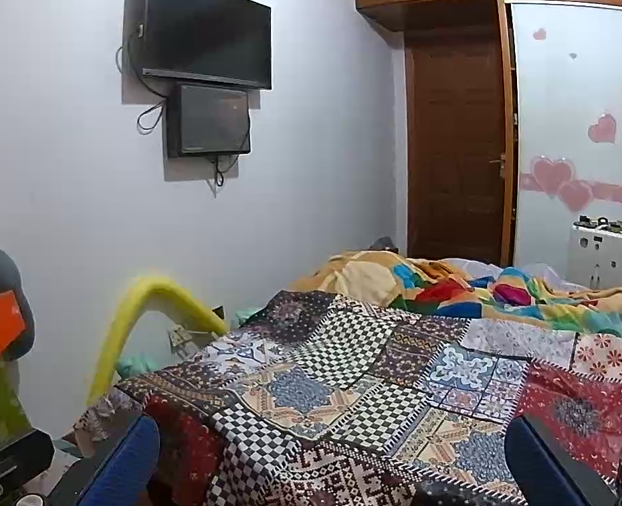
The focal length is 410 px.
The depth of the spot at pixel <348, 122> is 261.5 centimetres.
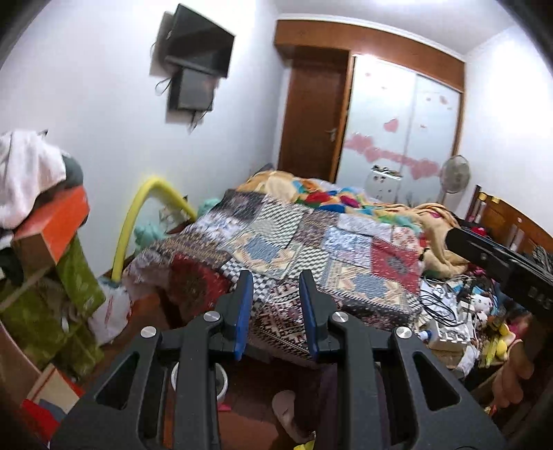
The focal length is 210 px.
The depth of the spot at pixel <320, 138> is 293.0 centimetres.
